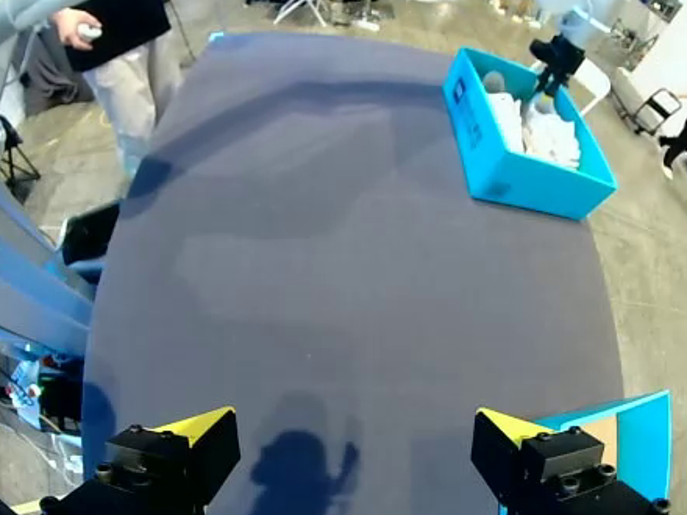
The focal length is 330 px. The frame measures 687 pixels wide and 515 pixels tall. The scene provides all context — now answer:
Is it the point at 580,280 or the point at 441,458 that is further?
the point at 580,280

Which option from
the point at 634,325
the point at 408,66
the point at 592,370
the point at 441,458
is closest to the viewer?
the point at 441,458

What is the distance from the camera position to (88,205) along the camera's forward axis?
1338 millimetres

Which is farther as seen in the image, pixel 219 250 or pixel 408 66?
pixel 408 66

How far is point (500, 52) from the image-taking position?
259.5 centimetres

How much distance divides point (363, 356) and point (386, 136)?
1.416 feet

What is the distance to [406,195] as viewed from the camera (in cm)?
56.7

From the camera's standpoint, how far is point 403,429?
397 millimetres

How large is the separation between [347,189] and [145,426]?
19.34 inches

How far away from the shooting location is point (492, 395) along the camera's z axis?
42.8 centimetres

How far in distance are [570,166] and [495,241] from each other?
281 millimetres

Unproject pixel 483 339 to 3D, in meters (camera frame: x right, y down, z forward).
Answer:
(0.217, 0.124, 0.467)

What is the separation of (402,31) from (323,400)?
10.055 feet

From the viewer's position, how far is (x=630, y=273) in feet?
5.187

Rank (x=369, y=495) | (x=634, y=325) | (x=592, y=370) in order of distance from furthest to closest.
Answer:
(x=634, y=325)
(x=592, y=370)
(x=369, y=495)

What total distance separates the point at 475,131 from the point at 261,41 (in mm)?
649

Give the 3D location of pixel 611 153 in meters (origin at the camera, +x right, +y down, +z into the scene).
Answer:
(2.417, -1.050, 2.169)

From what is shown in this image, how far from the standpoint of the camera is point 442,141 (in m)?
0.646

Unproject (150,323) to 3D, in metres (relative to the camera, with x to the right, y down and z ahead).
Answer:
(-0.287, 0.090, 0.420)

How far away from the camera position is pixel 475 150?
0.572m

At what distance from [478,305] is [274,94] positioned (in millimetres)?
599

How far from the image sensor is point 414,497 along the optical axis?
35.3cm
